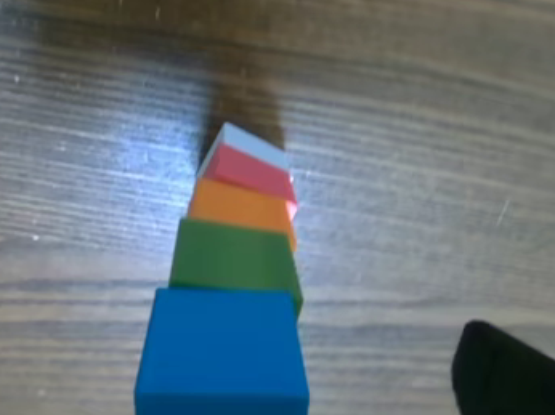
The sideways correction needed to align the end effector with the blue cube at (220, 372) is 0.1 inches right.
Relative to my fingers, the red cube at (252, 169) is on my right.
The forward distance from the fingertips along the gripper's pointing direction to the red cube at (252, 169) is 2.9 inches.
The in-plane displacement between the gripper axis and the orange cube at (241, 205) amounts to 0.3 inches right and 0.2 inches up.
The green cube at (236, 253) lies roughly 0.9 inches from the fingertips.
